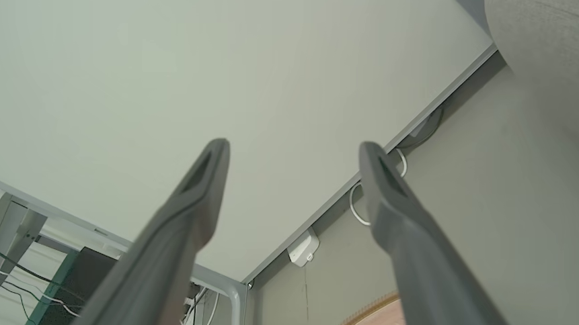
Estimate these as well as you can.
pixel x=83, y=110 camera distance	26.7in
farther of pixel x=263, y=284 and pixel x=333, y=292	Pixel x=263, y=284
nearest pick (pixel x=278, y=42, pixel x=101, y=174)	Pixel x=278, y=42
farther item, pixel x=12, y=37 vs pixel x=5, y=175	Pixel x=5, y=175
